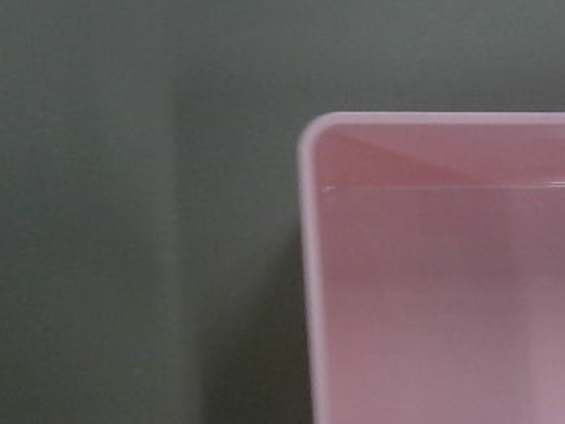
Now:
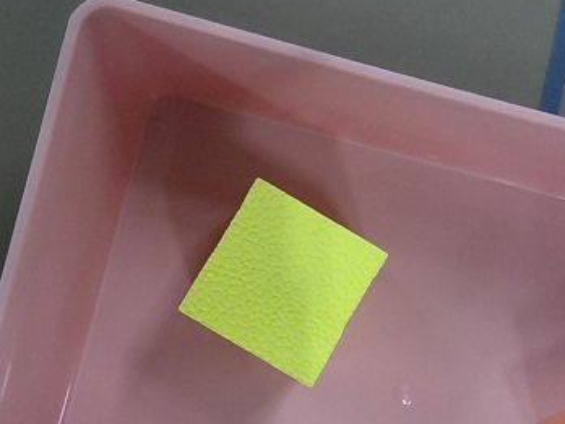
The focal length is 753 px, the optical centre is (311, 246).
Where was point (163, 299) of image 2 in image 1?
[474, 396]
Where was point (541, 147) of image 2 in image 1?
out of view
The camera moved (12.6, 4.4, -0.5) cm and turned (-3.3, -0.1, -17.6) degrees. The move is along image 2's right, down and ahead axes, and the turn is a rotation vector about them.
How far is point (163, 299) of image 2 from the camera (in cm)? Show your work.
Same point in image 1: (474, 396)
Lens distortion: small
Corrected for the turn = (474, 396) rotated by (3.3, 0.1, 17.6) degrees = (428, 394)
Disparity in x = 428 - 163 = 265 px
Pixels from centre = 428 - 311 = 117 px
Depth = (focal length × move right - pixels from centre × move ahead) / disparity = (753 × 12.6 - 117 × (-0.5)) / 265 = (9487.8 - (-58.5)) / 265 = 9546.3 / 265 = 36.0 cm
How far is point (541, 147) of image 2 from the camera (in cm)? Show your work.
Same point in image 1: out of view, so can't triangulate
Estimated depth ≈ 29.6 cm
